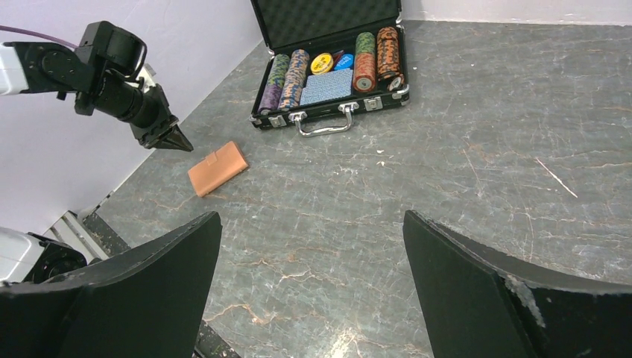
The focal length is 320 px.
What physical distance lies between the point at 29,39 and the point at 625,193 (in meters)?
0.929

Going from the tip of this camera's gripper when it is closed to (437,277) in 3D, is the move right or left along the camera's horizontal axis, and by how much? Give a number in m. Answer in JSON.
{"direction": "right", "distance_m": 0.043}

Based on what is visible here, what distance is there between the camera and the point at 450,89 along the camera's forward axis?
0.536m

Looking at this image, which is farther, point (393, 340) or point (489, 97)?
point (489, 97)

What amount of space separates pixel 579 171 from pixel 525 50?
254mm

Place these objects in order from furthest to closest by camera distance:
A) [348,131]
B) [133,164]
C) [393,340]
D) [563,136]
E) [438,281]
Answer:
[133,164] > [348,131] > [563,136] > [393,340] > [438,281]

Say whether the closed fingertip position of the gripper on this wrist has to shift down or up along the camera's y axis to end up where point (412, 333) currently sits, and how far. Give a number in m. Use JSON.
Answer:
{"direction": "down", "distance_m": 0.150}

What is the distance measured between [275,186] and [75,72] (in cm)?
31.3

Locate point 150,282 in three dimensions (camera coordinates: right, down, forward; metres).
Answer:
(-0.044, 0.027, 0.086)

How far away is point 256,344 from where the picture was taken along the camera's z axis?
400mm

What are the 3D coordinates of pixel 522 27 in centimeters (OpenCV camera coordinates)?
(36.8, -27.2, 56.6)

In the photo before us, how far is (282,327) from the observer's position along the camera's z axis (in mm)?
401

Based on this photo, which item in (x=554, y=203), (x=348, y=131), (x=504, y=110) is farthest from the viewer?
(x=348, y=131)

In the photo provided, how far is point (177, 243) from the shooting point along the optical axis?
0.103 metres

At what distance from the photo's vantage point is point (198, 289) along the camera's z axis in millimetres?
121

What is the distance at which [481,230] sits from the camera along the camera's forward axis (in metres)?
0.387

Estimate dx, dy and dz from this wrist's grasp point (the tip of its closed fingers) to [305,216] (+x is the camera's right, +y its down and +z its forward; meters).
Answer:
(-0.013, 0.038, 0.339)

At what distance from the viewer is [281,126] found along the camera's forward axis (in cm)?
61.1

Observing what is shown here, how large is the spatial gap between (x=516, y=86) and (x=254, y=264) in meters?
0.481

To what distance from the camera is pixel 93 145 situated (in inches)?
27.90

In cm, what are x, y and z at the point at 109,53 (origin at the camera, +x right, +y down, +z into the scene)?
(-28.6, -17.8, 44.6)

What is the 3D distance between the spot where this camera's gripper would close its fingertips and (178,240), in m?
0.062

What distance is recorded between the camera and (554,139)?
0.423m

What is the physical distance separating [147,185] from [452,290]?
2.269 feet

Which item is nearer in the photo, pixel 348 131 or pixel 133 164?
pixel 348 131

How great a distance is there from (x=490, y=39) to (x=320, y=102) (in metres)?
0.327

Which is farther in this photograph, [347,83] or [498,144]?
[347,83]
